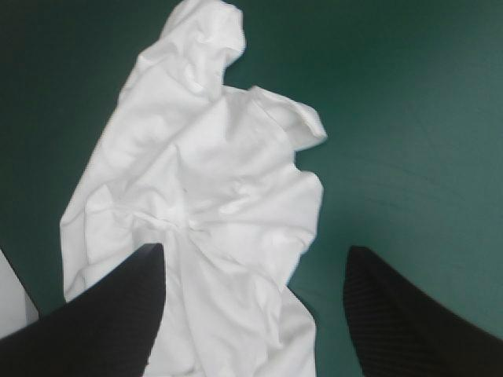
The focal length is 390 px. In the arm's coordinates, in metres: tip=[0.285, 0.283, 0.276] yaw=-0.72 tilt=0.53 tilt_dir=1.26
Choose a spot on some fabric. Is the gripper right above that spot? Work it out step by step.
Fabric: at (191, 172)
Where the gripper would land: (304, 241)
Offset right in the image ≈ -0.094 m
Offset up in the image ≈ 0.054 m
Image right, in the arm's axes = (cos(yaw), sin(yaw)) = (cos(-0.72), sin(-0.72)) = (0.752, -0.659)
Image up, in the arm's axes = (-sin(yaw), cos(yaw)) = (0.659, 0.752)
Move = offset right × image right + offset up × image up = -0.094 × (0.752, -0.659) + 0.054 × (0.659, 0.752) = (-0.035, 0.103) m
Target = tip + move = (0.285, 0.283) + (-0.035, 0.103) = (0.250, 0.386) m
Length of the move = √((-0.035)² + 0.103²) = 0.109 m
Lined up (within 0.02 m)? 0.109 ≥ 0.02, so no
